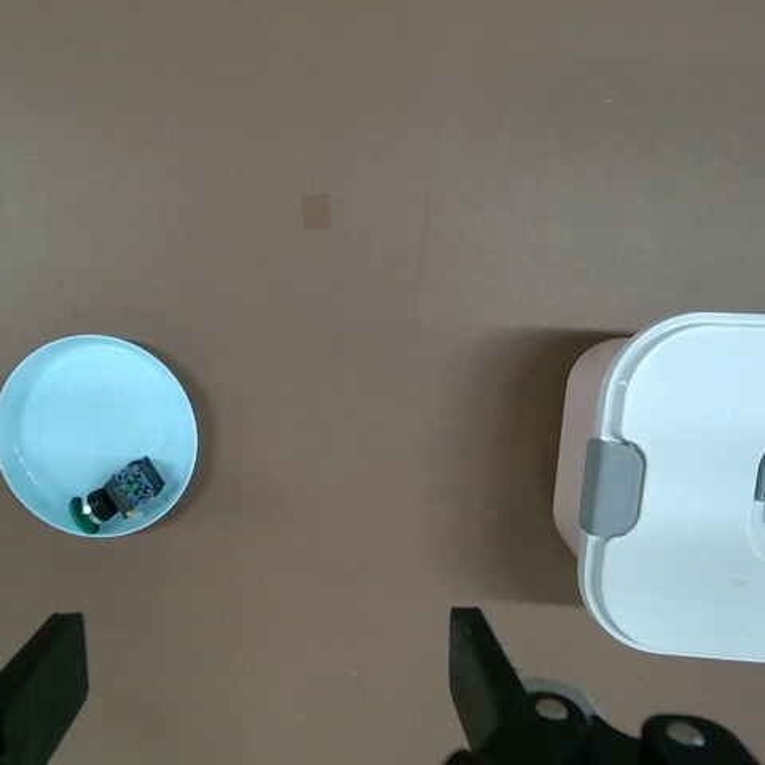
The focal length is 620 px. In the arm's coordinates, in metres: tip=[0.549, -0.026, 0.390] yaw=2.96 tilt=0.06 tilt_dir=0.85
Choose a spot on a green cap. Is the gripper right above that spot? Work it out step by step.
Green cap: pixel (123, 491)
Going straight down, the gripper lands at: (313, 396)
Offset right in the picture ≈ -0.168 m
Offset up in the picture ≈ -0.079 m
Picture right, in the arm's axes = (cos(yaw), sin(yaw)) = (cos(2.96), sin(2.96)) = (-0.984, 0.181)
Picture up, in the arm's axes = (-sin(yaw), cos(yaw)) = (-0.181, -0.984)
Move = offset right · picture right + offset up · picture up = -0.168 · (-0.984, 0.181) + (-0.079) · (-0.181, -0.984) = (0.180, 0.047) m
Target = tip + move = (0.549, -0.026) + (0.180, 0.047) = (0.729, 0.021) m
Distance to move = √(0.180² + 0.047²) = 0.186 m
Lined up (within 0.02 m)? 0.186 ≥ 0.02, so no
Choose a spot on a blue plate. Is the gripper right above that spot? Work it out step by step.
Blue plate: pixel (83, 407)
Going straight down, the gripper lands at: (313, 396)
Offset right in the picture ≈ -0.209 m
Offset up in the picture ≈ -0.007 m
Picture right, in the arm's axes = (cos(yaw), sin(yaw)) = (cos(2.96), sin(2.96)) = (-0.984, 0.181)
Picture up, in the arm's axes = (-sin(yaw), cos(yaw)) = (-0.181, -0.984)
Move = offset right · picture right + offset up · picture up = -0.209 · (-0.984, 0.181) + (-0.007) · (-0.181, -0.984) = (0.207, -0.031) m
Target = tip + move = (0.549, -0.026) + (0.207, -0.031) = (0.756, -0.057) m
Distance to move = √(0.207² + (-0.031)²) = 0.209 m
Lined up (within 0.02 m)? 0.209 ≥ 0.02, so no
